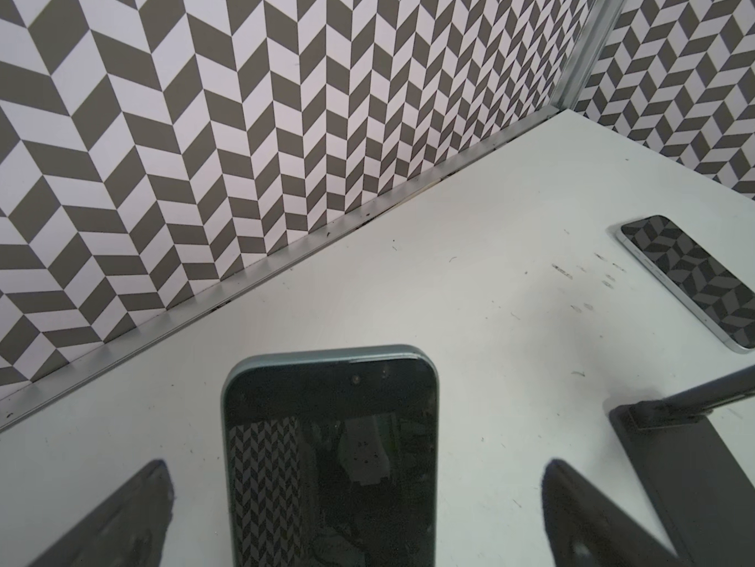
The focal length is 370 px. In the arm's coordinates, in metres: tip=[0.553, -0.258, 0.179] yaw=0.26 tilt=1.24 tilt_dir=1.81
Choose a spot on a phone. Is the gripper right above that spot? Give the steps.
Phone: at (330, 455)
Going straight down, the gripper lands at: (327, 562)
Gap right in the image ≈ -0.001 m
Gap up in the image ≈ 0.015 m
Image right, in the arm's axes = (cos(yaw), sin(yaw)) = (cos(0.26), sin(0.26)) = (0.966, 0.257)
Image up, in the arm's axes = (-sin(yaw), cos(yaw)) = (-0.257, 0.966)
Move = gap right · image right + gap up · image up = -0.001 · (0.966, 0.257) + 0.015 · (-0.257, 0.966) = (-0.005, 0.014) m
New position = tip + move = (0.553, -0.258) + (-0.005, 0.014) = (0.548, -0.244) m
Length of the move = √((-0.005)² + 0.014²) = 0.015 m
Lined up (within 0.02 m)? 0.015 < 0.02, so yes
